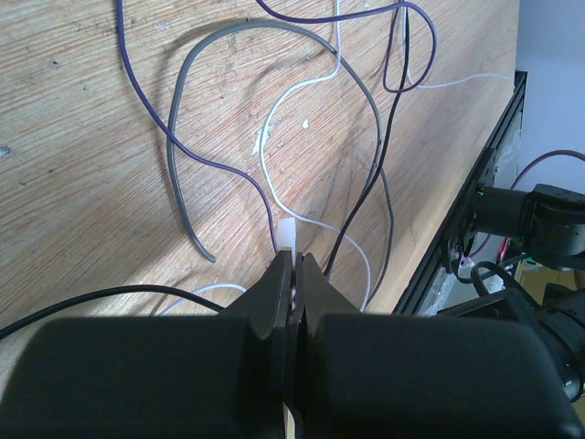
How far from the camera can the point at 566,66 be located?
0.584 metres

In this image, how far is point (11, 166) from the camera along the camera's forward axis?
0.103 metres

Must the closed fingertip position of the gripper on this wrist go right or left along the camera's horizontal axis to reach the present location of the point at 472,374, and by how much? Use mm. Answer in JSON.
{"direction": "right", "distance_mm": 22}

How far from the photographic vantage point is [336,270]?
25.9 centimetres

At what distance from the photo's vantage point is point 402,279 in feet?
1.204

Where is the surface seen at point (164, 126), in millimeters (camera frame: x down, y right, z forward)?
(-36, -49, 136)

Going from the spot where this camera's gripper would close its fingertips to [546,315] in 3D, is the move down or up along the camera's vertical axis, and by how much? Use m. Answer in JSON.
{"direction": "down", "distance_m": 0.046}

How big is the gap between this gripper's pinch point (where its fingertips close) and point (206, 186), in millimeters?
46

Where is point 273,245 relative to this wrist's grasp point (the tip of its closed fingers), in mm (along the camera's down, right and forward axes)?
(-4, -4, 50)

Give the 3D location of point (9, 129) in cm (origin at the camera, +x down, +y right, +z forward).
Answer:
(-2.6, -8.1, 10.1)

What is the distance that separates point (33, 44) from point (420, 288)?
40.0 cm

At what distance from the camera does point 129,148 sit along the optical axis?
0.128 meters

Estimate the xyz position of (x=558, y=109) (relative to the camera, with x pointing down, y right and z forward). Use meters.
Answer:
(-0.200, 0.476, 0.636)

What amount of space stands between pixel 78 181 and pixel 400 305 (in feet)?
1.089

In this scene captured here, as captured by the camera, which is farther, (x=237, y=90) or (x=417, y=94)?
(x=417, y=94)

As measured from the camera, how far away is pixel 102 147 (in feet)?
0.398

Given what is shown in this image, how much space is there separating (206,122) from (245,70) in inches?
1.25

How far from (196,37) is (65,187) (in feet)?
0.247

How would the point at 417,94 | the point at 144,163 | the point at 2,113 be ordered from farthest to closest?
the point at 417,94 → the point at 144,163 → the point at 2,113

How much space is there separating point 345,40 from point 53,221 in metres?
0.182

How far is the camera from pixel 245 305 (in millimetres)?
88

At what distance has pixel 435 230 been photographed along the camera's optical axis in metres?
0.416

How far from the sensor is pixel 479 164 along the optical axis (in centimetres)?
49.6

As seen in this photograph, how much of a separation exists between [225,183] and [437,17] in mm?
261

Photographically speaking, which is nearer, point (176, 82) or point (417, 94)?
point (176, 82)

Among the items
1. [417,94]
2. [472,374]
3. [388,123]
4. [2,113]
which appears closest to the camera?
[472,374]

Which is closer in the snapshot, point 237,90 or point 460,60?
point 237,90
